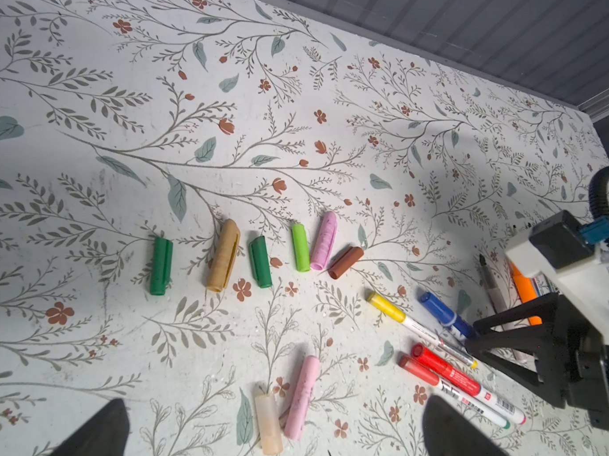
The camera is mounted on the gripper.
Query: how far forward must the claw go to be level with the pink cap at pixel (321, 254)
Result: 18.2 cm
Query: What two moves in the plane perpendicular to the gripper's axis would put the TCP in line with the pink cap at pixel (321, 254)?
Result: Right by 4.8 cm; down by 4.4 cm
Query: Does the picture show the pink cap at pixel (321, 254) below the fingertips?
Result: No
